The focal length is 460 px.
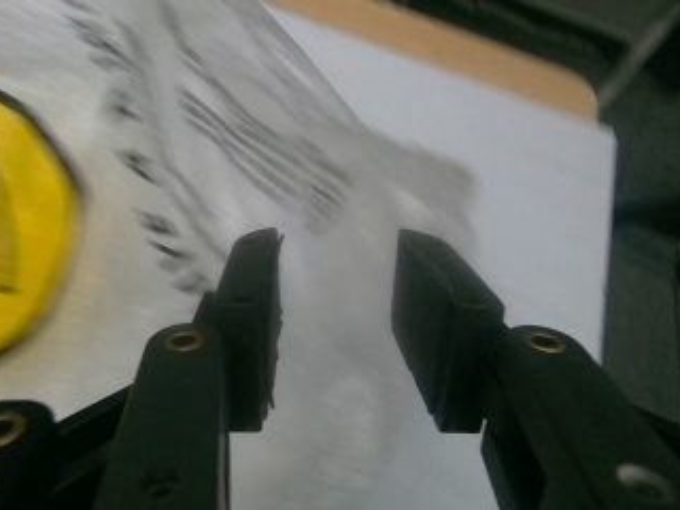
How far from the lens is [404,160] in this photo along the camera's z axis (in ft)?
0.845

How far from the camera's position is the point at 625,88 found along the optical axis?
1.646 metres

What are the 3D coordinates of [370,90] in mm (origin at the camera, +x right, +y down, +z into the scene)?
(18, -101, 286)

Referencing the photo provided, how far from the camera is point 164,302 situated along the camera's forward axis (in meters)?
0.181

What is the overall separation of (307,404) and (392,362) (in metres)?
0.040

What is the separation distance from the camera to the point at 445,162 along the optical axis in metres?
0.265

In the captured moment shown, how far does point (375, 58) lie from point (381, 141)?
79 millimetres

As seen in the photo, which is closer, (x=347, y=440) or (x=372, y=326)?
(x=347, y=440)

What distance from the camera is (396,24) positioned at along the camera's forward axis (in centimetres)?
36.5

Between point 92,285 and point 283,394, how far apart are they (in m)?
0.088

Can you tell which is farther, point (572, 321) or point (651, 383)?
point (651, 383)

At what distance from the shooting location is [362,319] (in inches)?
7.73

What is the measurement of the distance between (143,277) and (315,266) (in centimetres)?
7.3

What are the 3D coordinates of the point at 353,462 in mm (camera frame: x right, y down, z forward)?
(5, 75, 166)

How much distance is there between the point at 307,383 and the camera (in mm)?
176

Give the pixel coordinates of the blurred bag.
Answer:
(171, 128)

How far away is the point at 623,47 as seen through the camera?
1613 millimetres

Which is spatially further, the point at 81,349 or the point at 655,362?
the point at 655,362
